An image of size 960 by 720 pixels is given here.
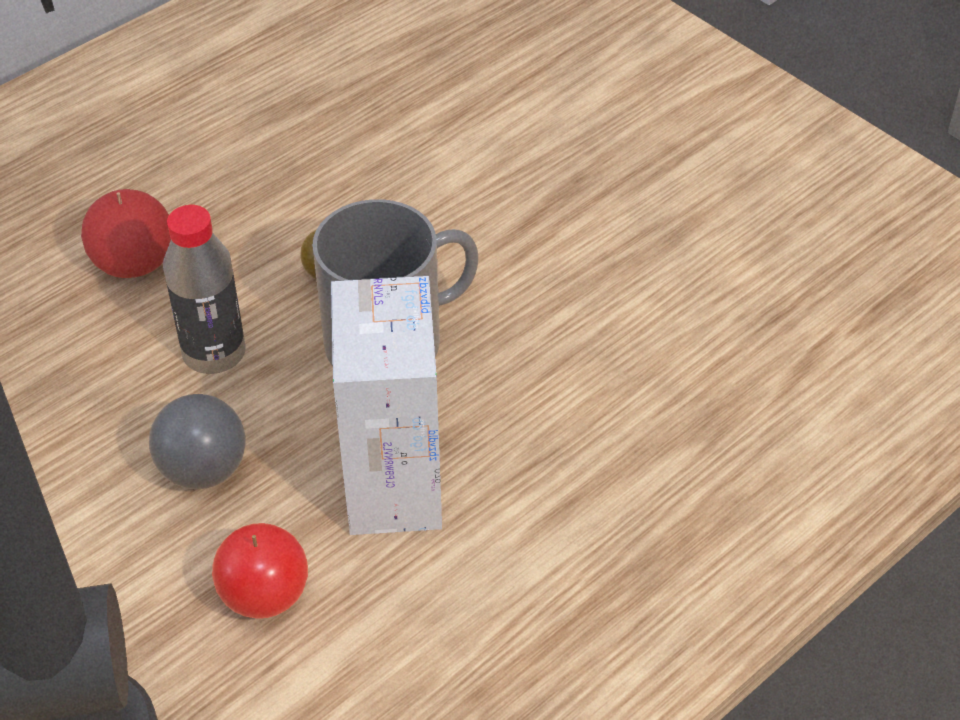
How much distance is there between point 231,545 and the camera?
1.062 m

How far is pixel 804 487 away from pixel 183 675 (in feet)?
1.467

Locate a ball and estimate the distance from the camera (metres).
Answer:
(197, 441), 1.112 metres

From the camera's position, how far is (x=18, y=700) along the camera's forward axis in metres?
0.899

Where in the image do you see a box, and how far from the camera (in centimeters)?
(387, 403), 102.8 centimeters

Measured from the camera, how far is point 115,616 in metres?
0.942

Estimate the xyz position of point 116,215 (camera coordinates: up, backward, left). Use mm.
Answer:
(110, -1252, 278)

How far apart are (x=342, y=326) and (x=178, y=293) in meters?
0.184

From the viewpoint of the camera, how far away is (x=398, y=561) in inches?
44.01

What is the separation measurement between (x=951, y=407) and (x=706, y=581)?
9.70 inches

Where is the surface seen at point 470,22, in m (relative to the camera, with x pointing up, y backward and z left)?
(0.311, -1.510, 0.009)

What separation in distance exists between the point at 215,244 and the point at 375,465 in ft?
0.686

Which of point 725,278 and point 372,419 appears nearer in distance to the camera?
point 372,419

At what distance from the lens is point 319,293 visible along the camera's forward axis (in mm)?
1189

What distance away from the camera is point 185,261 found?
3.773ft

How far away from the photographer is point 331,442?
118.6 centimetres

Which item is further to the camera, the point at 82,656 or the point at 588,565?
the point at 588,565

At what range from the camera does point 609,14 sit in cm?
151.7

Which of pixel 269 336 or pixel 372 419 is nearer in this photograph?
pixel 372 419
